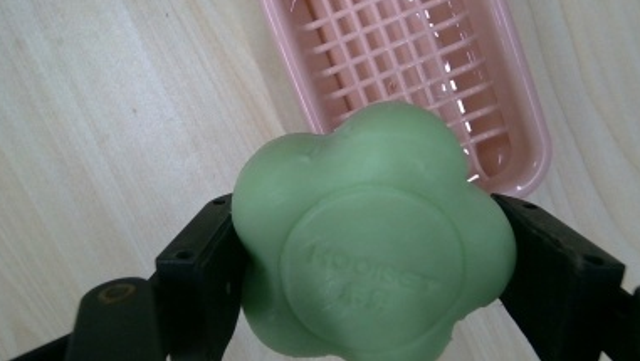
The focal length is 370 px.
The green flower-shaped soap bar located at [372, 257] — depth, in millimeters? Roughly is fine.
69mm
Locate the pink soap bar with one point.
This image doesn't seem to have a pink soap bar in it.
Which has more distance from the camera: the point at [66, 205] or the point at [414, 167]?
The point at [66, 205]
In this picture, how far from the camera is the point at [469, 68], in millimeters? Roughly is fine.
148mm
